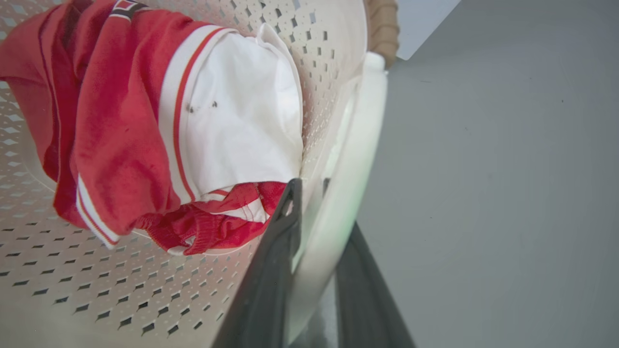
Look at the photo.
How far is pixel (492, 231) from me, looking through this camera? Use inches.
Approximately 13.6 in.

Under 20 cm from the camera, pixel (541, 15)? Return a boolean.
false

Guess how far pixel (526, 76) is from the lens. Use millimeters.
441 mm, roughly.

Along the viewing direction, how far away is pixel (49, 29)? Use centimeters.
About 16.8 cm from the camera.

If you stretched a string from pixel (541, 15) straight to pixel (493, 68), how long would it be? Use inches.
Around 8.7 in, point to point.

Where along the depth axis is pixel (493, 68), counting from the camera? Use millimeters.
I'd say 430 mm.

